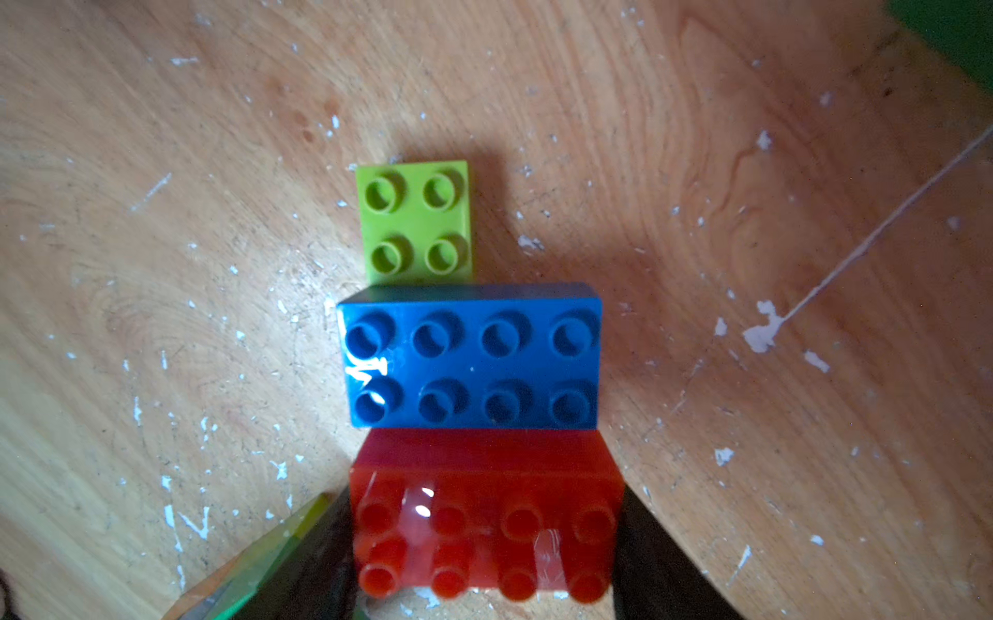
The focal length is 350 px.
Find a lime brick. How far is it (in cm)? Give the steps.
Pixel: (413, 219)
Opposite edges: (361, 228), (471, 221)
Apparent span = sqrt((471 - 361)^2 + (228 - 221)^2) = 110 px
Actual span: about 3.1 cm
Depth = focal length * actual span / apparent span = 350 * 3.1 / 110 = 9.9 cm
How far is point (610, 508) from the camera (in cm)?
7.4
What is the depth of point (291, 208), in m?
0.123
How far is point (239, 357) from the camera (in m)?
0.137
